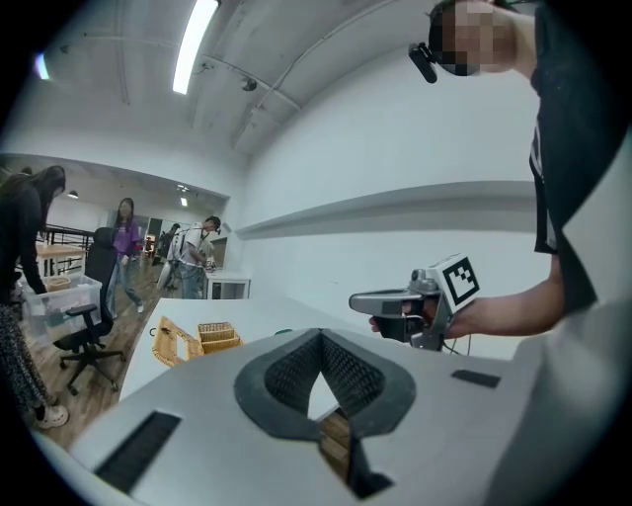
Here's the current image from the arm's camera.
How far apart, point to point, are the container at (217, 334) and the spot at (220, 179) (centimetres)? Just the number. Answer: 306.7
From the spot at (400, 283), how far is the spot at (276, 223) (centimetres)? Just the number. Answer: 140.3
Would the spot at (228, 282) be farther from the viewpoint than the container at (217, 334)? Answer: Yes.
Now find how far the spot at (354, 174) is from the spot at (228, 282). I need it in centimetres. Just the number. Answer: 192.4
